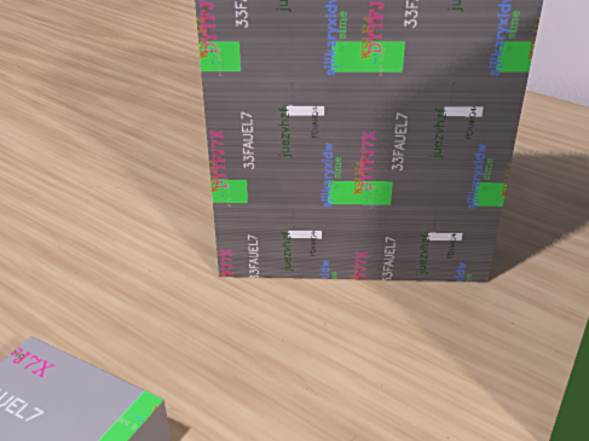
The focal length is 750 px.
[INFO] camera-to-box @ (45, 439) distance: 32.1 cm
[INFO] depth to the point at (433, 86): 37.6 cm
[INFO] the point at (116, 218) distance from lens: 50.6 cm
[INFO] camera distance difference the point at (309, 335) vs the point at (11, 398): 7.5 cm
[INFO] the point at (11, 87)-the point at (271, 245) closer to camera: The point at (271, 245)
